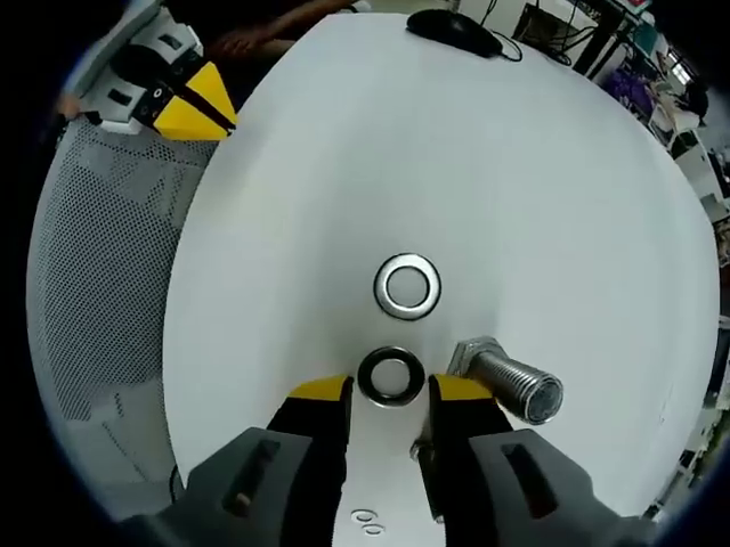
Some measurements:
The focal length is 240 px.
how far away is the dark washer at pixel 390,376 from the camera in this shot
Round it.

Maybe 12 centimetres.

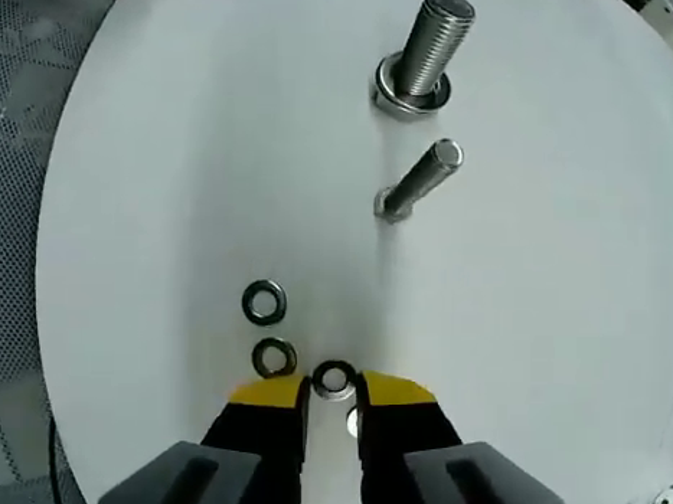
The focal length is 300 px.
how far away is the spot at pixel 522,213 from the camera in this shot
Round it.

Maybe 14 centimetres.

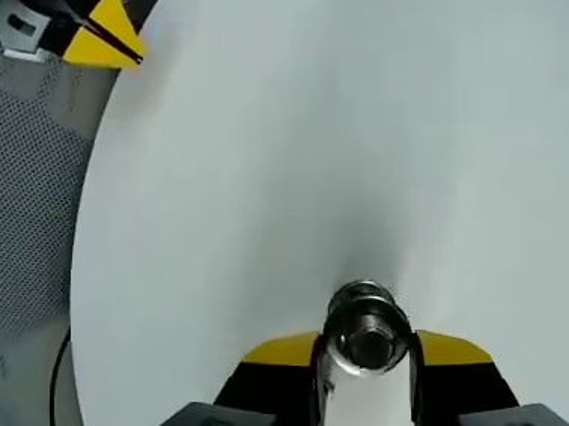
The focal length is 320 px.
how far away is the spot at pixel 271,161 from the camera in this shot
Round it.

Maybe 19 centimetres.

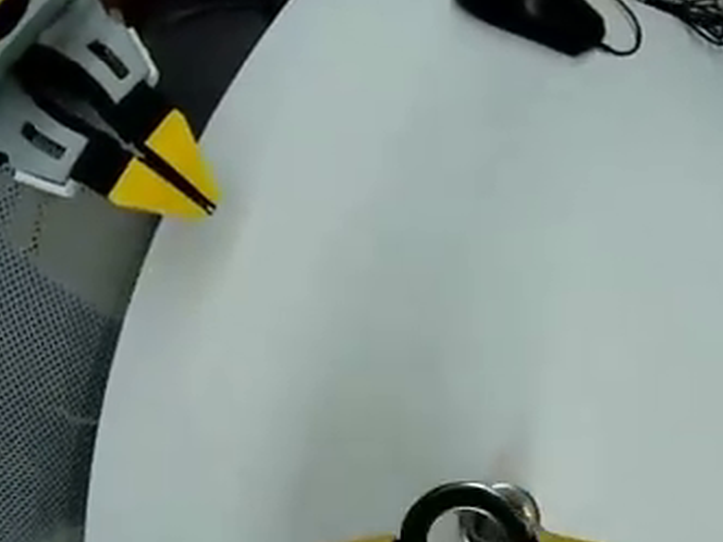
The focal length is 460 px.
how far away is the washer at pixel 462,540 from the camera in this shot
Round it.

Maybe 18 centimetres.

